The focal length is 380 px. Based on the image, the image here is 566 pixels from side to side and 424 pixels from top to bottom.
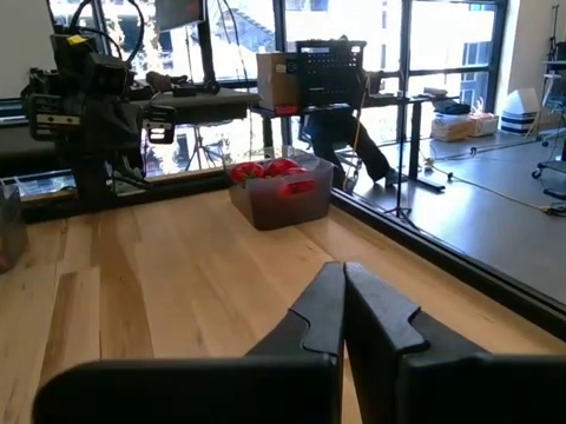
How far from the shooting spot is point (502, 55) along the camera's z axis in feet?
15.748

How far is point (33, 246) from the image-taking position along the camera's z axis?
57.2 centimetres

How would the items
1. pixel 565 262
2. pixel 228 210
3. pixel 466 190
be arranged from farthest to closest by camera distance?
pixel 466 190, pixel 565 262, pixel 228 210

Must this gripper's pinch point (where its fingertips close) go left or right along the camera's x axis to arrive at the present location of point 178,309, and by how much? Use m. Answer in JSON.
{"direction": "left", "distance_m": 0.126}

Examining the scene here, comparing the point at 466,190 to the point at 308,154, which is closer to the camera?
the point at 308,154

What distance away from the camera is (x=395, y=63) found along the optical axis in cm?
438.1

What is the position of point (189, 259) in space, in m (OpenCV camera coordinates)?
(-0.119, 0.062, 0.504)

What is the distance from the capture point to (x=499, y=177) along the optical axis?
132.62 inches

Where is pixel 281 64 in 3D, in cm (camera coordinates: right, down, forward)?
(-0.6, -91.5, 237.8)

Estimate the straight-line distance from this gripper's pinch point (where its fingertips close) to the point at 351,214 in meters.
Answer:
0.504

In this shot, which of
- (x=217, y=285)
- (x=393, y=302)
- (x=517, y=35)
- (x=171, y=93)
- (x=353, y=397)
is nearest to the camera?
(x=393, y=302)

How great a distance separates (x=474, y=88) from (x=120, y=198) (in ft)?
17.636

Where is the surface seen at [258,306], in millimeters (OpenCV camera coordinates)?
(-24, 98, 398)

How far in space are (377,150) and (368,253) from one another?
9.448ft

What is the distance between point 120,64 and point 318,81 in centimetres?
205.4

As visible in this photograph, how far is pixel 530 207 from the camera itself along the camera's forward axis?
2.683 meters

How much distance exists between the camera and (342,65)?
96.23 inches

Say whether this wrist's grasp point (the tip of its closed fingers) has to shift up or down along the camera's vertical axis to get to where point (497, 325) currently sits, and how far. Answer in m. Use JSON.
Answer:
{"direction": "down", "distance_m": 0.087}

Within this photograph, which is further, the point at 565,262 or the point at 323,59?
the point at 323,59

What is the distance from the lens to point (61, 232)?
61.8 centimetres

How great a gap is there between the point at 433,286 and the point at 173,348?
26.9cm

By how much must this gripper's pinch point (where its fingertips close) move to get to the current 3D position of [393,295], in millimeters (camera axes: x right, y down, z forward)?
(5, -1, -28)

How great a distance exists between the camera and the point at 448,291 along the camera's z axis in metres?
0.395

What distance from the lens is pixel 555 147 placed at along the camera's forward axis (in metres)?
4.163

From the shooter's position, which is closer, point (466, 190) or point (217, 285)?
point (217, 285)

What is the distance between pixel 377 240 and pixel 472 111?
520.1cm

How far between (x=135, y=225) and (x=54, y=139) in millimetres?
172
